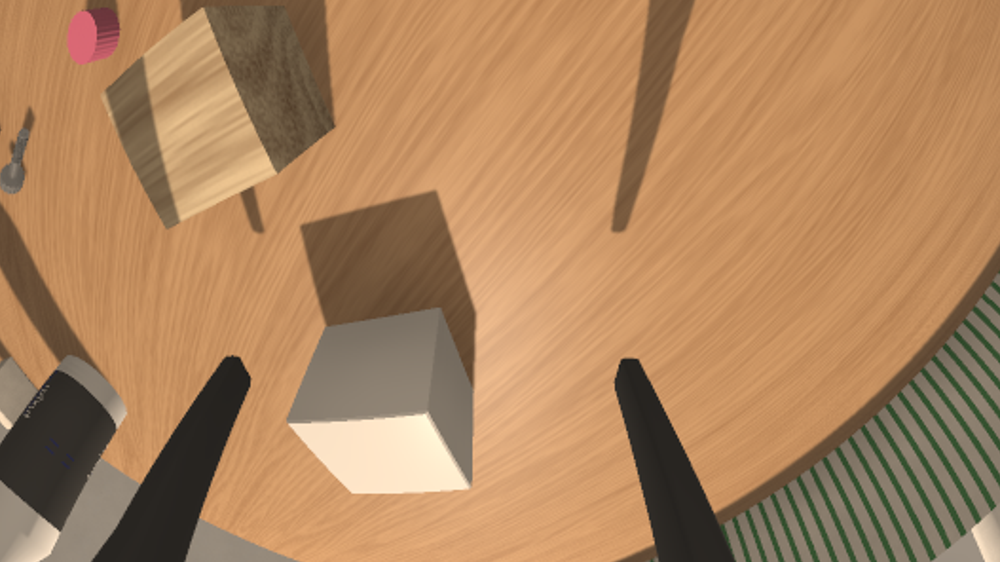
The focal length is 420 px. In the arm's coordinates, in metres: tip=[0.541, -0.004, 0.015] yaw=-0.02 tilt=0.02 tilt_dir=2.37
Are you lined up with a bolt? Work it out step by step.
Bolt: at (16, 175)
Spot straight below the gripper: (432, 302)
Gap right in the picture ≈ -0.195 m
Gap up in the picture ≈ 0.064 m
Picture right, in the arm's axes = (cos(yaw), sin(yaw)) = (cos(-0.02), sin(-0.02)) = (1.000, -0.020)
Picture up, in the arm's axes = (-sin(yaw), cos(yaw)) = (0.020, 1.000)
Move = gap right × picture right + gap up × picture up = -0.195 × (1.000, -0.020) + 0.064 × (0.020, 1.000) = (-0.194, 0.068) m
New position = tip + move = (0.541, -0.004) + (-0.194, 0.068) = (0.347, 0.064) m
Length of the move = √((-0.194)² + 0.068²) = 0.206 m
Lined up (within 0.02 m)? 0.206 ≥ 0.02, so no
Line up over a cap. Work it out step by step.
Cap: at (93, 35)
Spot straight below the gripper: (432, 302)
Gap right in the picture ≈ -0.104 m
Gap up in the picture ≈ 0.105 m
Picture right, in the arm's axes = (cos(yaw), sin(yaw)) = (cos(-0.02), sin(-0.02)) = (1.000, -0.020)
Picture up, in the arm's axes = (-sin(yaw), cos(yaw)) = (0.020, 1.000)
Move = gap right × picture right + gap up × picture up = -0.104 × (1.000, -0.020) + 0.105 × (0.020, 1.000) = (-0.102, 0.107) m
New position = tip + move = (0.541, -0.004) + (-0.102, 0.107) = (0.439, 0.103) m
Length of the move = √((-0.102)² + 0.107²) = 0.148 m
Lined up before moving (within 0.02 m)? 0.148 ≥ 0.02, so no
